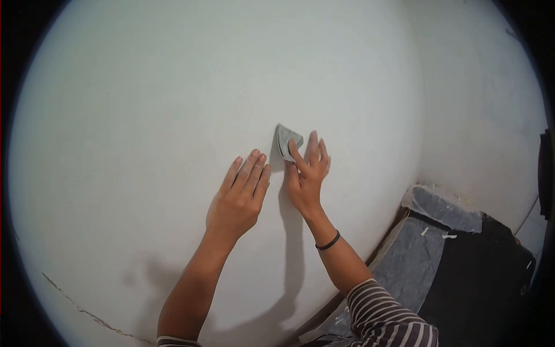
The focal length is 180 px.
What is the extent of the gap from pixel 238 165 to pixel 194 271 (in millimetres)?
187

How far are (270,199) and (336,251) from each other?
18.0cm

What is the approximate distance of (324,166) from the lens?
1.231 feet

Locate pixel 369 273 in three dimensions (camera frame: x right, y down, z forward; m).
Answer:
(0.198, 0.224, 0.318)

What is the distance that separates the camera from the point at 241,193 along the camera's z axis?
0.275 metres

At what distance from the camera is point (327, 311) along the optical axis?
107.2 centimetres

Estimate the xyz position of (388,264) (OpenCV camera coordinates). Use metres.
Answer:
(0.645, 0.541, 0.821)

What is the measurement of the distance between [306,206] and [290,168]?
0.264 feet

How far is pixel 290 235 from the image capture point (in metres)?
0.436

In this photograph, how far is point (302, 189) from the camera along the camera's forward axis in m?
0.340

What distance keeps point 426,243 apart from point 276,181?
1.104m

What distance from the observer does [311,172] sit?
338 millimetres

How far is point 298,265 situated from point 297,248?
0.088m

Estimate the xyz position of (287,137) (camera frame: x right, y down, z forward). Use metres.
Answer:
(0.013, -0.071, 0.342)

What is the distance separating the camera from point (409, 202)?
1.044 metres

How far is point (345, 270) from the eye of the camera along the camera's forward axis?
0.320 meters

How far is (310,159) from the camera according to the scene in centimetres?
36.7
